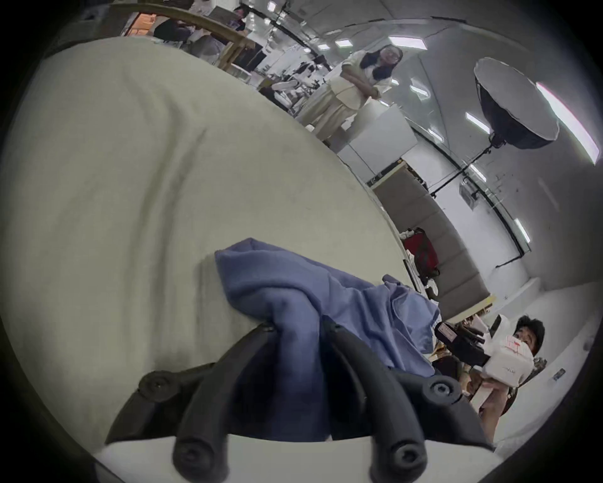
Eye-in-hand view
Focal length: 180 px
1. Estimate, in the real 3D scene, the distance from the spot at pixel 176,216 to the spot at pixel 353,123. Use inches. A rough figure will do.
151 inches.
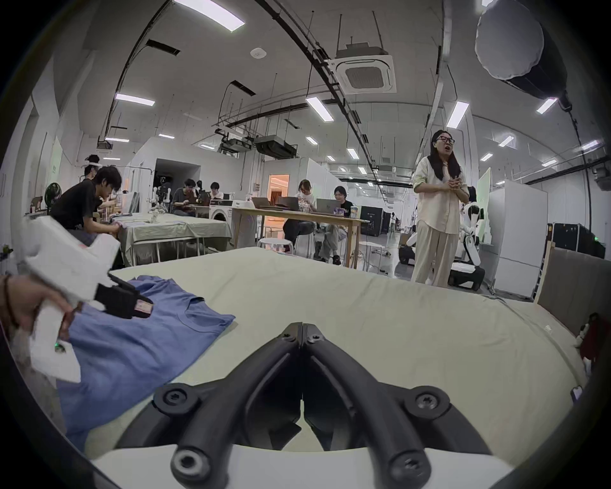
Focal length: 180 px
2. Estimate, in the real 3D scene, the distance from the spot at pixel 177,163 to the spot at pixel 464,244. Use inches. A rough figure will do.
319 inches.
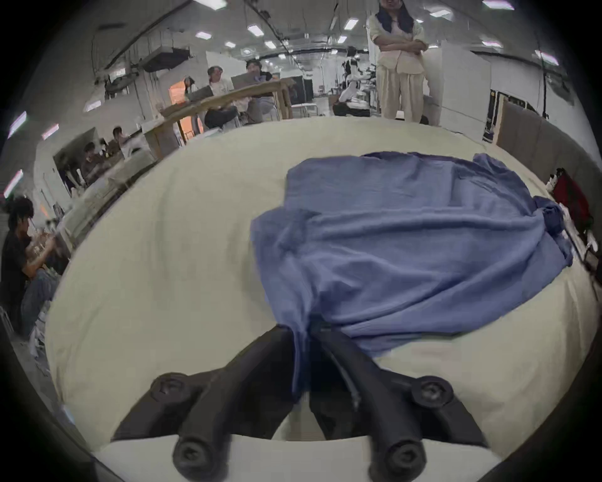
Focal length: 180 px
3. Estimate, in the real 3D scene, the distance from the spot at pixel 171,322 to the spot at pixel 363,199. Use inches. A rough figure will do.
10 inches.
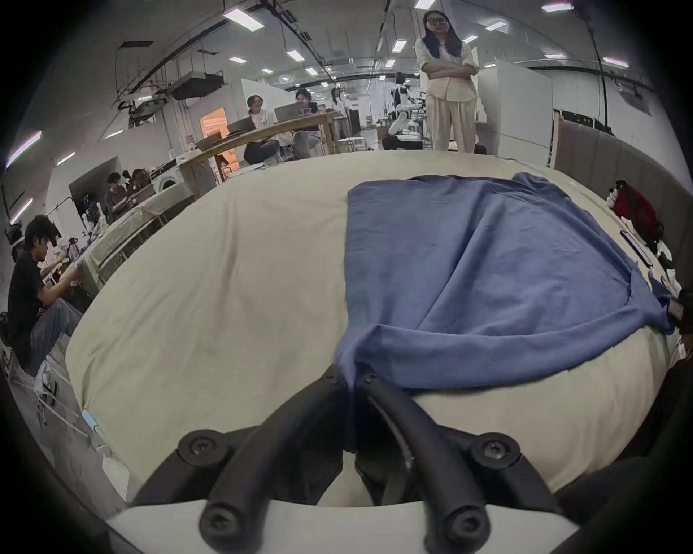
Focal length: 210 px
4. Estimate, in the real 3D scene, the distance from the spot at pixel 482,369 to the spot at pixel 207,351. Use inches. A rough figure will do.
9 inches.
